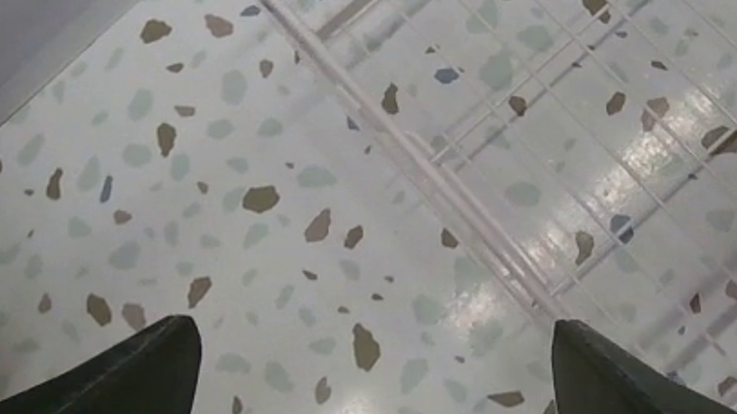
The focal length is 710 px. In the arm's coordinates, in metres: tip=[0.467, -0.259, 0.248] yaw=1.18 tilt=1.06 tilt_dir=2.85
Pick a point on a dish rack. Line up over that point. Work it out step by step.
Dish rack: pixel (628, 55)
Going straight down, the gripper lands at: (464, 353)
Gap right in the picture ≈ 0.093 m
Gap up in the picture ≈ 0.160 m
Picture right, in the arm's axes = (cos(yaw), sin(yaw)) = (cos(1.18), sin(1.18)) = (0.381, 0.925)
Picture up, in the arm's axes = (-sin(yaw), cos(yaw)) = (-0.925, 0.381)
Move = gap right · picture right + gap up · picture up = 0.093 · (0.381, 0.925) + 0.160 · (-0.925, 0.381) = (-0.113, 0.147) m
Goal = tip + move = (0.467, -0.259) + (-0.113, 0.147) = (0.354, -0.112) m
Distance to move = √((-0.113)² + 0.147²) = 0.185 m
Lined up before the move (within 0.02 m)? 0.185 ≥ 0.02, so no
